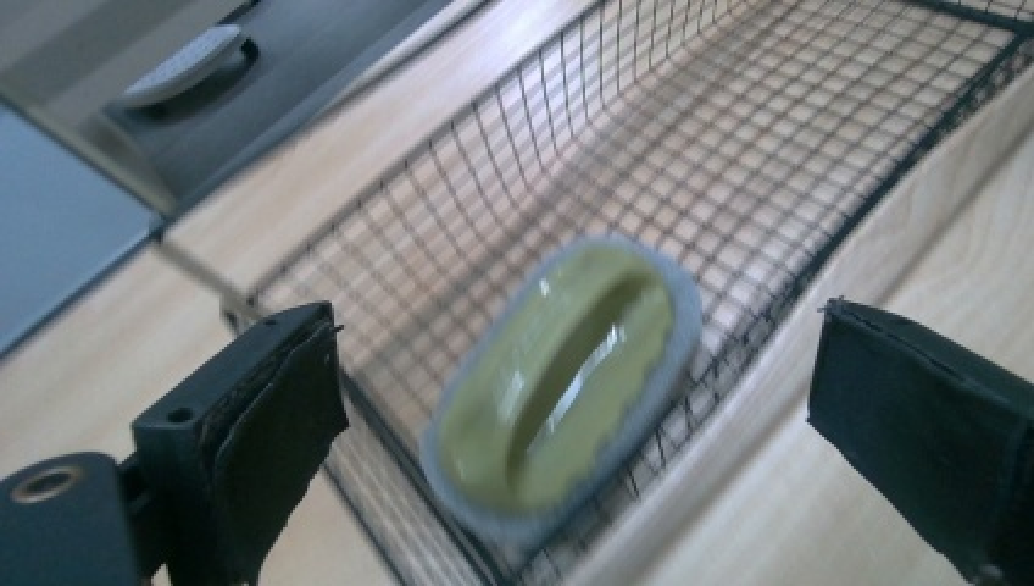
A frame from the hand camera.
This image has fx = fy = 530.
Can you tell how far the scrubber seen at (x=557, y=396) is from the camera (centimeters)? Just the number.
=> 19.2
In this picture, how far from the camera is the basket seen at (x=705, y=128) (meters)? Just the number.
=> 0.281
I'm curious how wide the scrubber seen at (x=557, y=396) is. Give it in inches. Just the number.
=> 2.7
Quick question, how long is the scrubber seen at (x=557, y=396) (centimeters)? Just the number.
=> 13.5
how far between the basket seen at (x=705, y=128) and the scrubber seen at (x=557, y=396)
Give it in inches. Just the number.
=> 6.9
